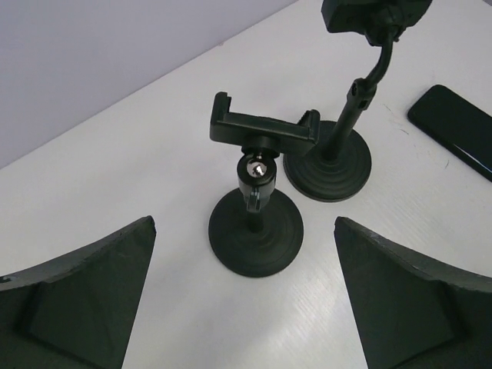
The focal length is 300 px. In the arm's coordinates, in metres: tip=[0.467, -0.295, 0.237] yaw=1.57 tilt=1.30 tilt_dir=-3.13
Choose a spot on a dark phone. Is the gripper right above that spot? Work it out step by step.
Dark phone: pixel (443, 114)
Where the gripper would land: (252, 278)
Offset right in the image ≈ 0.262 m
Offset up in the image ≈ 0.212 m
Image right, in the arm's axes = (cos(yaw), sin(yaw)) = (cos(1.57), sin(1.57)) = (0.001, 1.000)
Image up, in the arm's axes = (-sin(yaw), cos(yaw)) = (-1.000, 0.001)
Move = offset right * image right + offset up * image up = 0.262 * (0.001, 1.000) + 0.212 * (-1.000, 0.001) = (-0.212, 0.262) m
Target = tip + move = (0.467, -0.295) + (-0.212, 0.262) = (0.255, -0.033) m
Length of the move = sqrt((-0.212)^2 + 0.262^2) = 0.337 m
Lined up (within 0.02 m)? 0.337 >= 0.02, so no
